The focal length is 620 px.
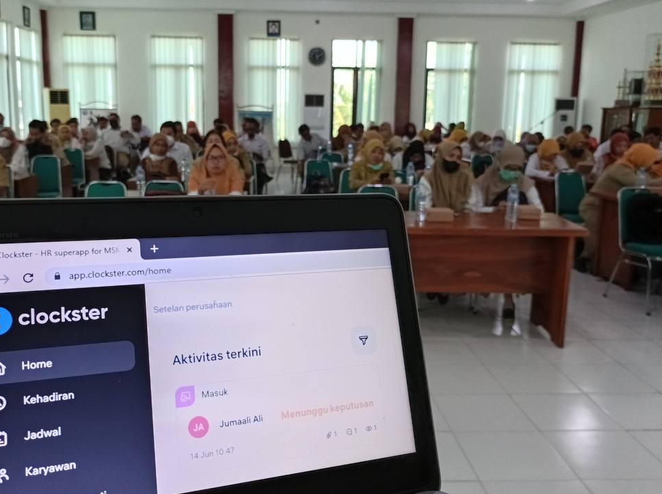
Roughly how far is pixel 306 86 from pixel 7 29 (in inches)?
247

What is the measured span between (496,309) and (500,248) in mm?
966

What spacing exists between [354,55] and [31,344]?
14.4 meters

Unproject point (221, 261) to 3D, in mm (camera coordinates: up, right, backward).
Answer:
(-15, -116, -645)

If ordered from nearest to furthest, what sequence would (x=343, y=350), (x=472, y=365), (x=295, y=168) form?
1. (x=343, y=350)
2. (x=472, y=365)
3. (x=295, y=168)

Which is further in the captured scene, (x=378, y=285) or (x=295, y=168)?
(x=295, y=168)

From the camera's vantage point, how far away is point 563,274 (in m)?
3.95

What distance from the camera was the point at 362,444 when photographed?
25.8 inches

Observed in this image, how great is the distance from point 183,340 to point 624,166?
592 centimetres

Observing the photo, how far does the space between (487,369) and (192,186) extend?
113 inches

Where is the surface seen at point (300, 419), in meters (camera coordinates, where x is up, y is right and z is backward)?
(-0.18, -0.03, -0.64)

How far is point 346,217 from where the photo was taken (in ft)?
2.35

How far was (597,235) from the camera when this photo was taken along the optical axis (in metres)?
5.79

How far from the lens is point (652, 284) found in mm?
5550

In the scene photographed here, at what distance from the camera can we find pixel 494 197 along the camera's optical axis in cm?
488

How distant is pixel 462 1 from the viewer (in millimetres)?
13426

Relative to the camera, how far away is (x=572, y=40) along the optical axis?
14.5 meters

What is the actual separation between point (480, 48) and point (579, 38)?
227 centimetres

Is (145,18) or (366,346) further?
(145,18)

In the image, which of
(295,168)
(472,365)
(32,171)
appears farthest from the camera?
(295,168)

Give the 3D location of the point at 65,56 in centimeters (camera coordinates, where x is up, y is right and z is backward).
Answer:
(430, -599, -1347)

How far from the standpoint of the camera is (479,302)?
4943mm

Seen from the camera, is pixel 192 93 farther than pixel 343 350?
Yes
